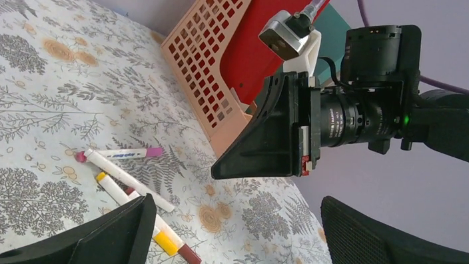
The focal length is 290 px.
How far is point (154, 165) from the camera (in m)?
0.398
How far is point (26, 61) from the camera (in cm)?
34.0
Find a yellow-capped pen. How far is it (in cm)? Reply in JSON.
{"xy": [166, 245], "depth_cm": 32.6}
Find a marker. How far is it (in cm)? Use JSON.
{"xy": [94, 157], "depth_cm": 31.8}
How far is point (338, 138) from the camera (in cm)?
29.6
